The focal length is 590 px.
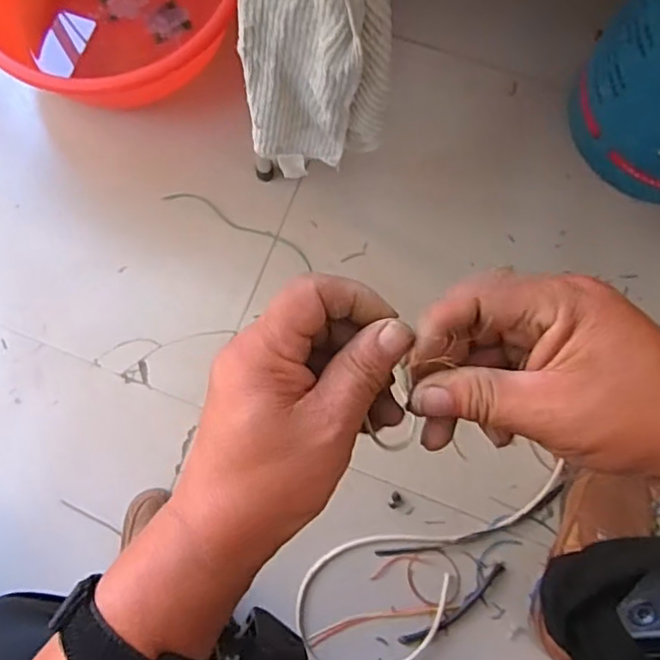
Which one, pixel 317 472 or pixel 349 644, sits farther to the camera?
pixel 349 644

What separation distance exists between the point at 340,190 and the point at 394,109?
131 mm

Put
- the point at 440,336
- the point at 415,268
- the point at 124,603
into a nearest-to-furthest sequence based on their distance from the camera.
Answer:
the point at 124,603
the point at 440,336
the point at 415,268

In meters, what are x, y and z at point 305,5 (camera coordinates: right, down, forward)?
(-0.018, -0.232, 0.425)

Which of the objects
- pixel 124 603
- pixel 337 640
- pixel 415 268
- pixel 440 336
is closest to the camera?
pixel 124 603

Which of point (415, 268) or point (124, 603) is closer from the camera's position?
point (124, 603)

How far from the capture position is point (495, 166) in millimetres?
831

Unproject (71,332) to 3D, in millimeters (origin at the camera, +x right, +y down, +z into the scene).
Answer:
(-351, 3, 768)

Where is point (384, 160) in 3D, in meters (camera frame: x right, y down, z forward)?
(0.072, -0.231, 0.814)

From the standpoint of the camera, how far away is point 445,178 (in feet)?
2.705

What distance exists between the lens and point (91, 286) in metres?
0.776

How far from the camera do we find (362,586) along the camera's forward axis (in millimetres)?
724

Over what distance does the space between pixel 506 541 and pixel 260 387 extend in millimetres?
604

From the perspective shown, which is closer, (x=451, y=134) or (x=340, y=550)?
(x=340, y=550)

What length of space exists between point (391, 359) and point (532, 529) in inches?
22.88

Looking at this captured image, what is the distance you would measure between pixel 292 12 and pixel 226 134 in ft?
1.247

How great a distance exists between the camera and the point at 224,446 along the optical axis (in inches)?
9.35

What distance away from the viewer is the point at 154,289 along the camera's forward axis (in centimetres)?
78.2

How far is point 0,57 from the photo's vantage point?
701mm

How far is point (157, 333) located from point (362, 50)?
0.467m

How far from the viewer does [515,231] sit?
32.17 inches

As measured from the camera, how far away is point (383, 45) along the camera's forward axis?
45.2 centimetres

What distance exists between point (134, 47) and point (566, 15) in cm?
62.1
